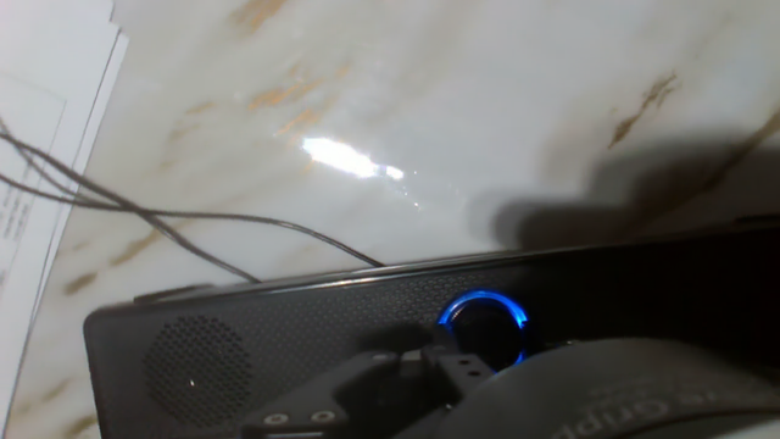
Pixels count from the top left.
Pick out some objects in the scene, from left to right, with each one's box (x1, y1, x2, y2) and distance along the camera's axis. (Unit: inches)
white paper sheet: [0, 0, 127, 429]; 10.8 in
black soundbar speaker: [84, 228, 780, 439]; 8.6 in

